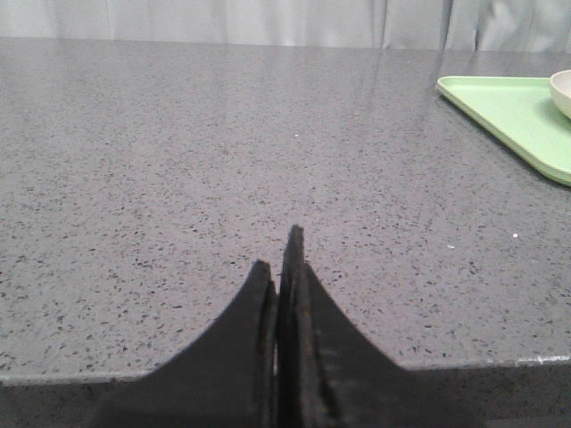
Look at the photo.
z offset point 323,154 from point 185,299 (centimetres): 15
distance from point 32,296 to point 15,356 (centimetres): 3
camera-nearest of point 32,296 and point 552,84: point 32,296
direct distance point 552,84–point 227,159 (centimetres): 33
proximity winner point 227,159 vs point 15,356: point 15,356
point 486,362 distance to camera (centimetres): 18
